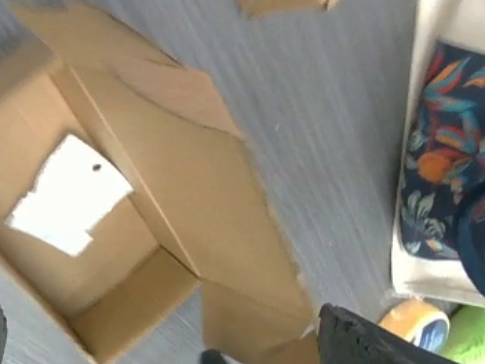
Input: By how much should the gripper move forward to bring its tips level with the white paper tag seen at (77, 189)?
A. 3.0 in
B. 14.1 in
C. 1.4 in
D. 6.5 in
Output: D
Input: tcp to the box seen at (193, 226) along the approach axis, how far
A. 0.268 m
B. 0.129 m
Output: B
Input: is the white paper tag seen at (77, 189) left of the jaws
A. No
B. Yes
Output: B
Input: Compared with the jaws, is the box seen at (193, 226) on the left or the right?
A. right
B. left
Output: A
